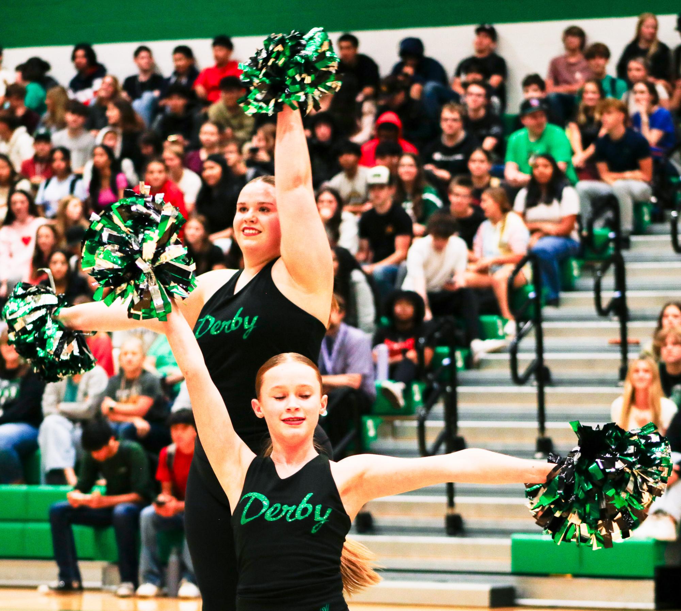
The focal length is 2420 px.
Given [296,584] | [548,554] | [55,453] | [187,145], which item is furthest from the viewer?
[187,145]

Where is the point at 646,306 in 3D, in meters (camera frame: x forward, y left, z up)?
(16.83, -2.13, -0.01)

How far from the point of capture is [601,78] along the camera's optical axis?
802 inches

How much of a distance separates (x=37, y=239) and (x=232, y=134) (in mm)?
2694

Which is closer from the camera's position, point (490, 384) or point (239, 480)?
point (239, 480)

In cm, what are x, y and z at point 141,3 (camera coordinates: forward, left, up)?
(2720, 224, 339)

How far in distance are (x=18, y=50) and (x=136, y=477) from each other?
14.1 meters

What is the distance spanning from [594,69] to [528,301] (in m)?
5.48

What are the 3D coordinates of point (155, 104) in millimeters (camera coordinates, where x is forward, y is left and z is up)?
(24375, 1866, 2027)

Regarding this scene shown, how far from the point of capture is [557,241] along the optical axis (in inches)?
666

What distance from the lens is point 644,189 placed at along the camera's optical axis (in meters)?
18.0

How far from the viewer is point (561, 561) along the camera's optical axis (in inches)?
514

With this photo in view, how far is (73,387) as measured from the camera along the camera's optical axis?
53.6 ft

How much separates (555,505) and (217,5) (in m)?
21.8

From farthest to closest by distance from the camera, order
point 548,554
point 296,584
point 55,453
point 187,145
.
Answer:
1. point 187,145
2. point 55,453
3. point 548,554
4. point 296,584

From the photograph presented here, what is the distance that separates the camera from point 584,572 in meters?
13.0

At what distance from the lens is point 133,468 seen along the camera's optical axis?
1476cm

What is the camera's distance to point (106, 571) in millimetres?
15078

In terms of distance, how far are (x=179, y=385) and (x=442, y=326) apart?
2039 mm

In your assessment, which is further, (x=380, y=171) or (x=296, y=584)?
(x=380, y=171)

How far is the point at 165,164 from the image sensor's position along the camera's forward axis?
783 inches

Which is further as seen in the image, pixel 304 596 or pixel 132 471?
pixel 132 471

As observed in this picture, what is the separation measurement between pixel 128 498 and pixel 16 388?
2.09m
